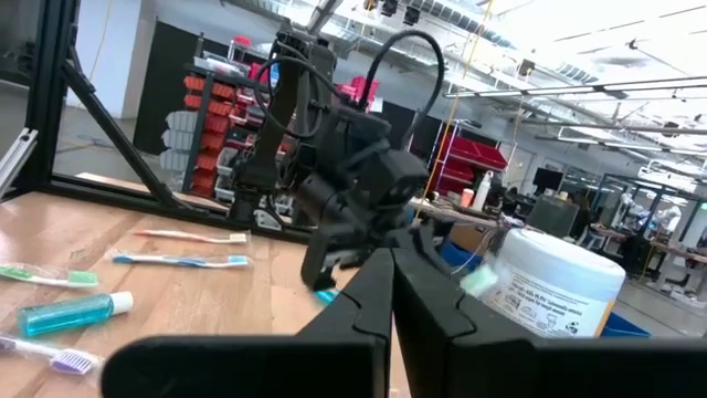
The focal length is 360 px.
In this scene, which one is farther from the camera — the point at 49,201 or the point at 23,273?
the point at 49,201

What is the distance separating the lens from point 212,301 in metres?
0.463

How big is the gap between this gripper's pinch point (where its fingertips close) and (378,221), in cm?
21.3

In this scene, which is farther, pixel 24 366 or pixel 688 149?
pixel 688 149

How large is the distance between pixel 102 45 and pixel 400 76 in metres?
3.809

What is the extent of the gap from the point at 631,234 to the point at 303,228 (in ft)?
19.863

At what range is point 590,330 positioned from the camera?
1.020 ft

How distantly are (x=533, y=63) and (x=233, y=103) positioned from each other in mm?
4048

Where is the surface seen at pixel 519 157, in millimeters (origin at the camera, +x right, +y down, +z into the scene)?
(2476, -662, 5373)

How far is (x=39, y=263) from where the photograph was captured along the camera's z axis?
1.399ft

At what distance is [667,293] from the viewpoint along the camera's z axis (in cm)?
512.7

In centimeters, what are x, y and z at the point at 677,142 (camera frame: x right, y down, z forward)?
(458.3, -84.6, 504.4)

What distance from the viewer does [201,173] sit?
2586mm

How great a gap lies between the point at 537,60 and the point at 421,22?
160.1cm

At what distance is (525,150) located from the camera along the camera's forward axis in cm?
537.4

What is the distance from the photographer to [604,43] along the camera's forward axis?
13.840ft

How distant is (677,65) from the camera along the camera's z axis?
4.155m

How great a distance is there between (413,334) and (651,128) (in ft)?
21.509

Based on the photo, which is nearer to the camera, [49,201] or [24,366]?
[24,366]

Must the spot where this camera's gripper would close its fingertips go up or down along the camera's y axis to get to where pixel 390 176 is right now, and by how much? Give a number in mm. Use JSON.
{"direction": "up", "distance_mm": 41}

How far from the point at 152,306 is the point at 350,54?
5143 millimetres

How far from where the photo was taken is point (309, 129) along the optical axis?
0.441m

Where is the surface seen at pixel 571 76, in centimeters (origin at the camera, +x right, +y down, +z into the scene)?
(298.3, -171.7, 489.5)

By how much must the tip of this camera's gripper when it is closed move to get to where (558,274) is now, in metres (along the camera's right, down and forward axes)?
(0.166, 0.045, 0.199)

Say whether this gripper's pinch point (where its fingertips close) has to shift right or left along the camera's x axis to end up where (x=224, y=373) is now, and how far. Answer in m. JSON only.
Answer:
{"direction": "left", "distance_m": 0.024}

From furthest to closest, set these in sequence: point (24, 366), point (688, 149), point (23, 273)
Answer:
point (688, 149) → point (23, 273) → point (24, 366)

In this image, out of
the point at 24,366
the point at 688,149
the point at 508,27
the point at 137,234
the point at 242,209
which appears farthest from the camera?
the point at 688,149
